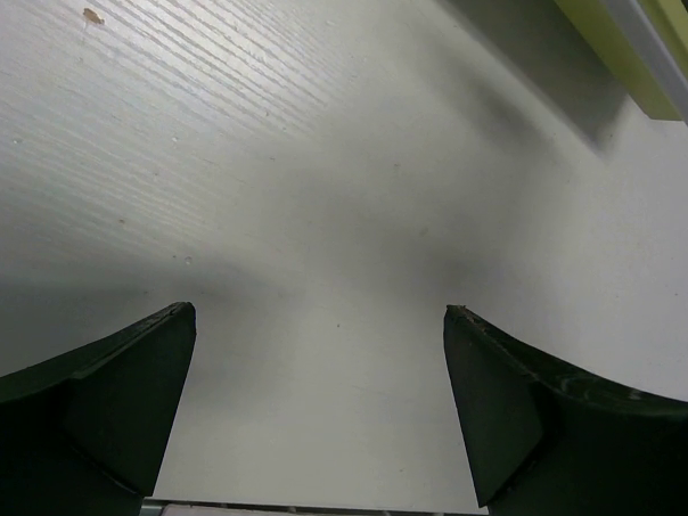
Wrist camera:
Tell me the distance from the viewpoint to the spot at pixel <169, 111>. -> Roughly 18.9 cm from the viewpoint.
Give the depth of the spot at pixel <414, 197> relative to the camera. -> Depth: 26.9 cm.
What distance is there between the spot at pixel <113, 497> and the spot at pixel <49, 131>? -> roughly 14.1 cm
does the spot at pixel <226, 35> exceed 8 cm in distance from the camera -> yes
